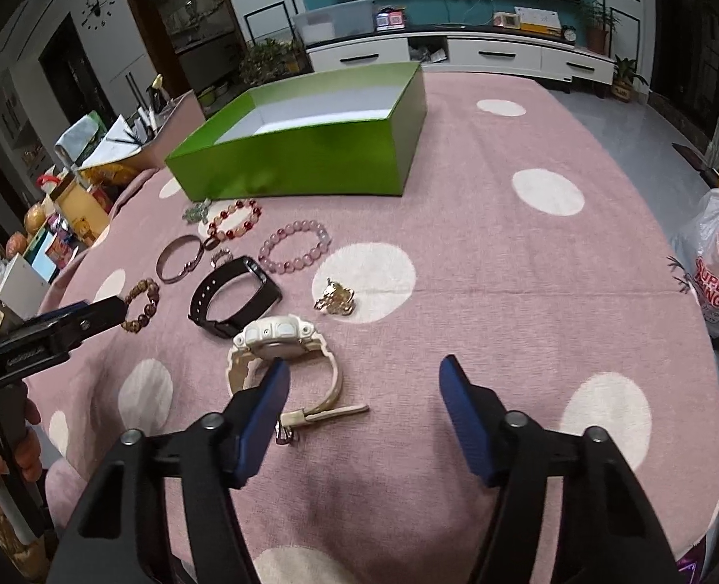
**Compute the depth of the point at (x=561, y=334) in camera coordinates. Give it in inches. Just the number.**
5.9

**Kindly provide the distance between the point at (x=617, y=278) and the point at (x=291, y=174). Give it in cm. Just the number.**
28.9

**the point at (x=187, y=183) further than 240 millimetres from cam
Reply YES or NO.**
YES

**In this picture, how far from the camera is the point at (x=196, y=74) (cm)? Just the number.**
215.7

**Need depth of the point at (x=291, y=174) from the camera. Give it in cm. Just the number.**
25.6

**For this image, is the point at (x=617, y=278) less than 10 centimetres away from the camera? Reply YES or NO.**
NO

